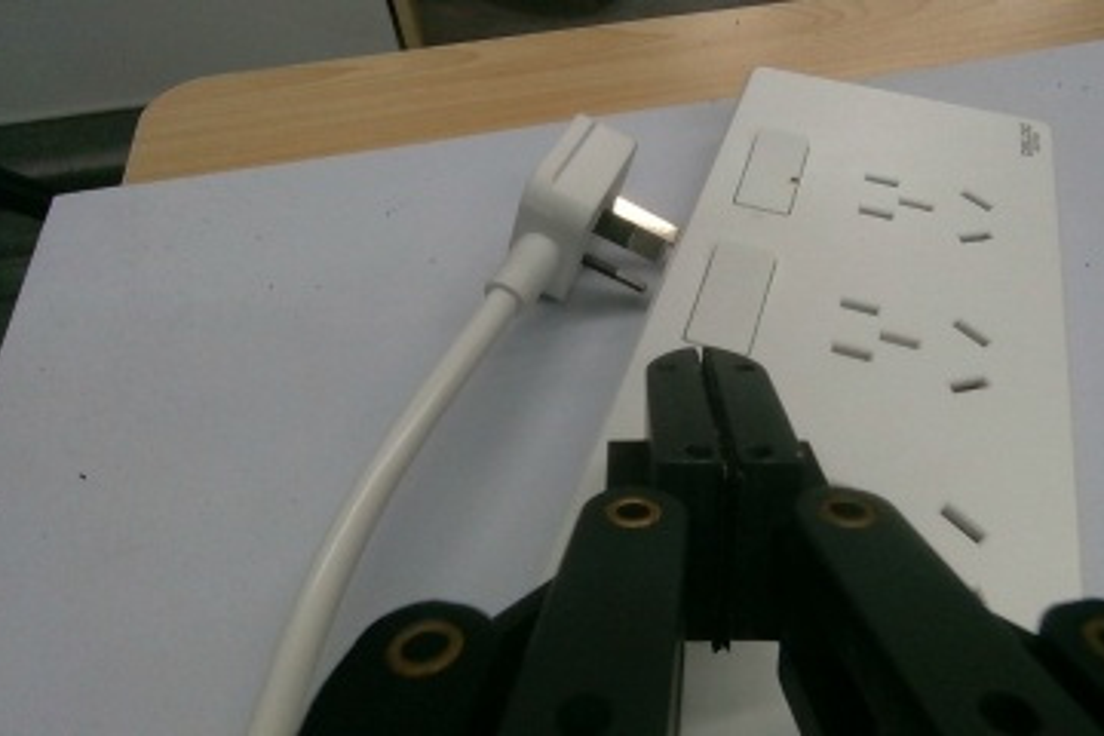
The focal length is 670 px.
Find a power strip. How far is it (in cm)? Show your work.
Location: (863, 268)
Edge pixels: (670, 267), (1064, 384)
Size in the image = √((1064 − 670)² + (384 − 267)²) = 411 px
True size ≈ 8.4 cm
Distance from the camera = focal length × true size / size in the image = 670 × 8.4 / 411 = 13.7 cm
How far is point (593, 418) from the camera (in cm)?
15.6
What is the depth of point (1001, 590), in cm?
10.8
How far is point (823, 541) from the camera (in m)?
0.068
